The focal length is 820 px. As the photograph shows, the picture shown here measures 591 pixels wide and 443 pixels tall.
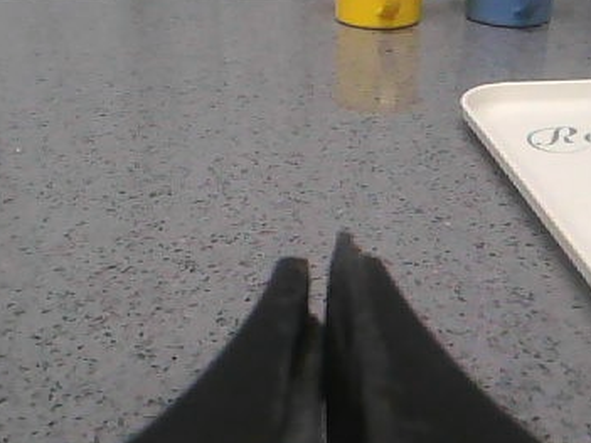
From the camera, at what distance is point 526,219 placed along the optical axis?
0.34 metres

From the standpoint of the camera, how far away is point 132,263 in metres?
0.31

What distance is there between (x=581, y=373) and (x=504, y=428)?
191 mm

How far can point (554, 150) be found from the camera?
396 mm

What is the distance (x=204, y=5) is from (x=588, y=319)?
483 mm

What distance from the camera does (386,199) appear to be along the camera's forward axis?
35.6 centimetres

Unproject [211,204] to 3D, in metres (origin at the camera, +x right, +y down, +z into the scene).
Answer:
(-0.036, -0.007, 0.352)

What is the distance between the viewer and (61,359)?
0.26 metres

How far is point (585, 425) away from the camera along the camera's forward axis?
0.766 ft

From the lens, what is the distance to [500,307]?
284 millimetres

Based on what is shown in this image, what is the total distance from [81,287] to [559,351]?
162 mm

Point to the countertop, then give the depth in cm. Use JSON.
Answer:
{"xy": [98, 199], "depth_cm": 35.8}

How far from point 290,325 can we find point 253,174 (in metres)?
0.28

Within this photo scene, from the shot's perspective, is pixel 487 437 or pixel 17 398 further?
pixel 17 398

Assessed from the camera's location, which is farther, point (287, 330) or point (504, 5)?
point (504, 5)

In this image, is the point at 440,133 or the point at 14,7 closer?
the point at 440,133

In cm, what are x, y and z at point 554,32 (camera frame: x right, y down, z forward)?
(19.4, -14.1, 60.1)

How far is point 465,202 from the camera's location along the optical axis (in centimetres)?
35.2
